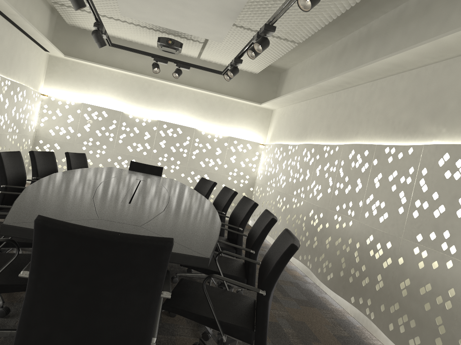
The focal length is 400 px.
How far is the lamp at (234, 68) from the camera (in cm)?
418.4
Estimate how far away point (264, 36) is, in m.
2.961
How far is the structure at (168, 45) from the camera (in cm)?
525.0
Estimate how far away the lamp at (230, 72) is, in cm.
440.3
